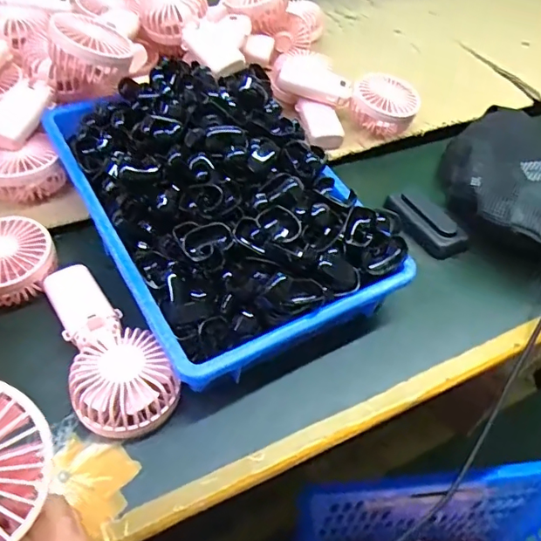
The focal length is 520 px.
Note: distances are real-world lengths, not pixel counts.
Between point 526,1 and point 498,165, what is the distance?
560 mm

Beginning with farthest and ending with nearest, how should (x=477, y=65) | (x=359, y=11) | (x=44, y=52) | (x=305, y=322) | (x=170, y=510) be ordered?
(x=359, y=11)
(x=477, y=65)
(x=44, y=52)
(x=305, y=322)
(x=170, y=510)

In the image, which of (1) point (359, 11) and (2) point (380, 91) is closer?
(2) point (380, 91)

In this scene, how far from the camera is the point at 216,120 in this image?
524 millimetres

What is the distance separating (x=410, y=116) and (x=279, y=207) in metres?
0.31

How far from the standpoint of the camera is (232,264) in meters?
0.47

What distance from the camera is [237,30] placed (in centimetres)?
67.4

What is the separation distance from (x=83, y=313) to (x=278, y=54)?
0.48m

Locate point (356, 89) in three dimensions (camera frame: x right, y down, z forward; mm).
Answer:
(111, -234, 667)

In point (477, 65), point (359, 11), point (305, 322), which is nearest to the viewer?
point (305, 322)

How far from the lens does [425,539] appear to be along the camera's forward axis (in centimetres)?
95.5

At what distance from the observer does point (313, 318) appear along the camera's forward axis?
1.460 ft

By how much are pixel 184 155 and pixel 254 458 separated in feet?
0.94

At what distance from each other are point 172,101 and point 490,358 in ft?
1.36

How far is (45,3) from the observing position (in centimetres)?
64.4

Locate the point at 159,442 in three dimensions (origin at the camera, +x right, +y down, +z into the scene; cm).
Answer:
(-9.1, 14.1, 42.4)

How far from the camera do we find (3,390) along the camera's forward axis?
0.25m

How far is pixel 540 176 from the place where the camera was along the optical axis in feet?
1.87

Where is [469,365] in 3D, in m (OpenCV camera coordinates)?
(0.191, 0.091, 0.496)

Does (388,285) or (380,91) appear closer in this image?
(388,285)

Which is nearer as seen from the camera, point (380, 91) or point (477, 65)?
point (380, 91)

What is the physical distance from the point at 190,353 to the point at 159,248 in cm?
10.6

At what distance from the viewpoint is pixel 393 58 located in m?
0.81
